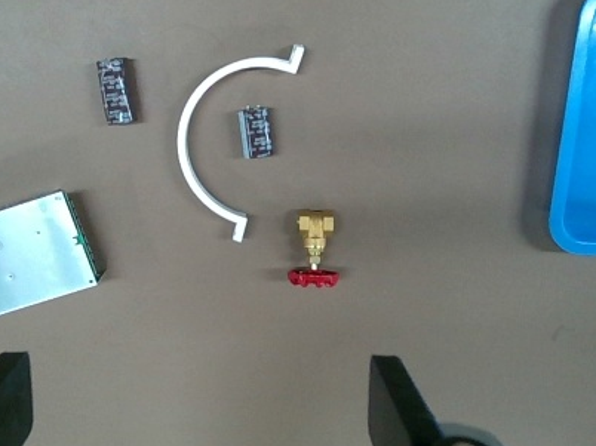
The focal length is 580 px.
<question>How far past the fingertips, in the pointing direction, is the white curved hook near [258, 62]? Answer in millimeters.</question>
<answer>384 millimeters</answer>
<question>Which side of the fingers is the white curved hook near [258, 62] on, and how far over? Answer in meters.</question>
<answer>right: 0.031 meters</answer>
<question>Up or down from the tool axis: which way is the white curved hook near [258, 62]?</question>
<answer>up</answer>
